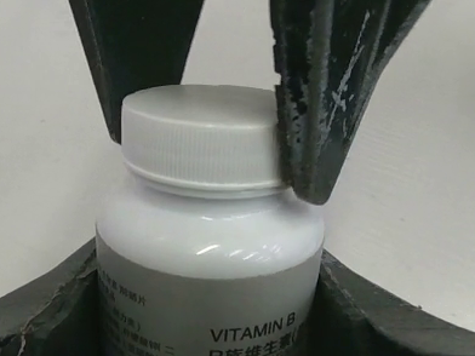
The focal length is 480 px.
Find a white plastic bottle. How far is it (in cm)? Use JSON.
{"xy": [209, 247], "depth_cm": 8.9}
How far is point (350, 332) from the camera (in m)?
0.080
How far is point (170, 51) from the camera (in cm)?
11.5
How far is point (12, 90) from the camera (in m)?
0.404
